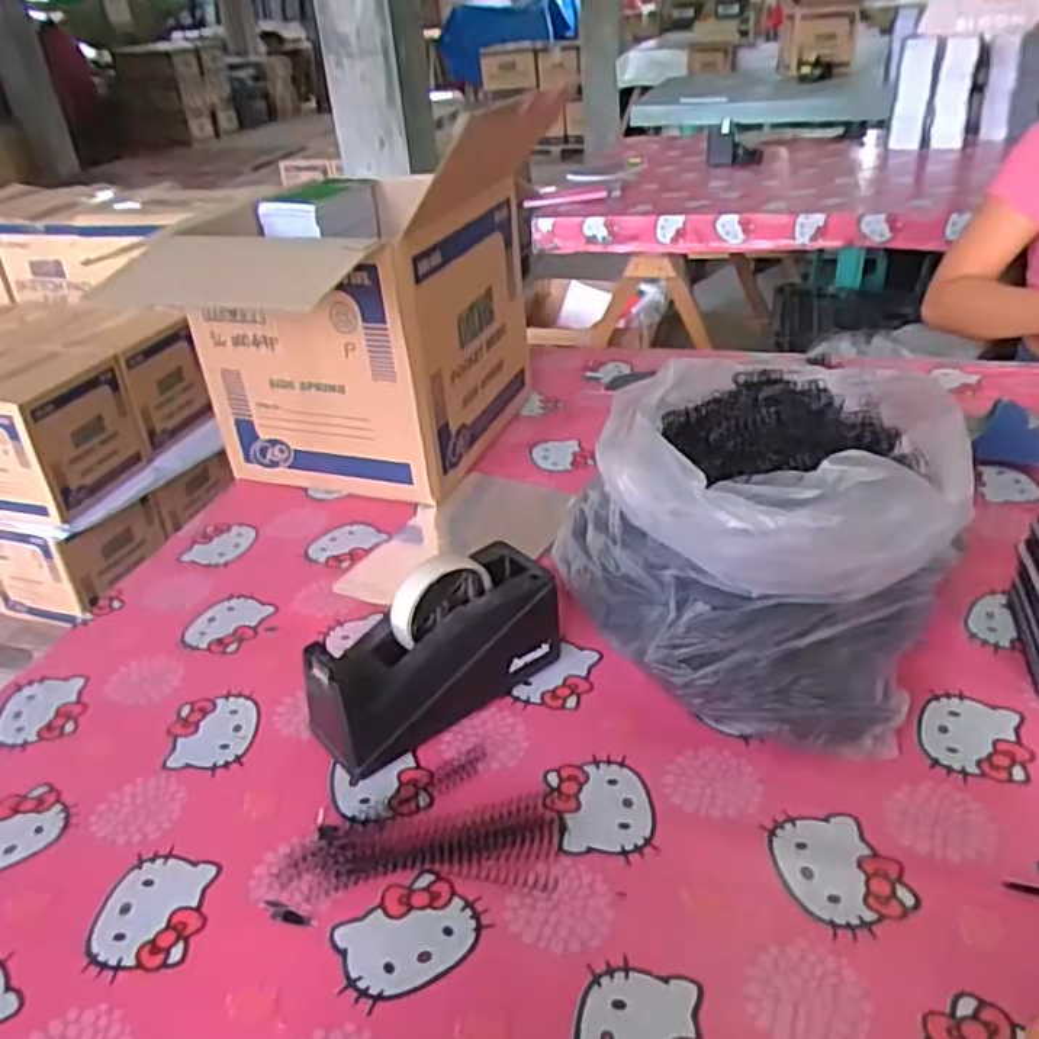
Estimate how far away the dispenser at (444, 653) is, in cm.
67.3
